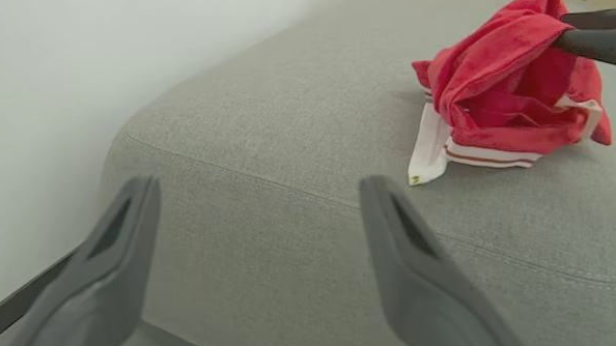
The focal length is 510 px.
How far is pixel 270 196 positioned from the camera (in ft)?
1.532

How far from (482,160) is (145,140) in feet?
1.098

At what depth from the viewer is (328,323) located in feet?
1.532

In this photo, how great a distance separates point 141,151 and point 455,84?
320 millimetres

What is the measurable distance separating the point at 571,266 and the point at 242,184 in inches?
11.16

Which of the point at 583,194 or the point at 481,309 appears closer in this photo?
the point at 481,309

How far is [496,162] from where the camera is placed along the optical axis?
42.7 cm

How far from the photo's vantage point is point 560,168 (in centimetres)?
47.1

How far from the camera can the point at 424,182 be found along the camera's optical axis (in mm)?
453

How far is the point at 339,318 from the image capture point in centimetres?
46.0

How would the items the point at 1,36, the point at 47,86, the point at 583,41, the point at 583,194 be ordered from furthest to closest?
the point at 47,86, the point at 1,36, the point at 583,194, the point at 583,41

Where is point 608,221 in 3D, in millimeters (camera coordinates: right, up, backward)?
(244, -39, -425)

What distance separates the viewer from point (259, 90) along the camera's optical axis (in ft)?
1.896

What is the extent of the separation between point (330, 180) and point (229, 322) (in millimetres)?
192

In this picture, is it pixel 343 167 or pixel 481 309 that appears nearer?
pixel 481 309

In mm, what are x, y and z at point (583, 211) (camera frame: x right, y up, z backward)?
(225, -32, -428)

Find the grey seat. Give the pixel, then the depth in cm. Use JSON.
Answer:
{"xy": [332, 173], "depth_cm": 46.5}

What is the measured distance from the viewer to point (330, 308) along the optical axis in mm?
460
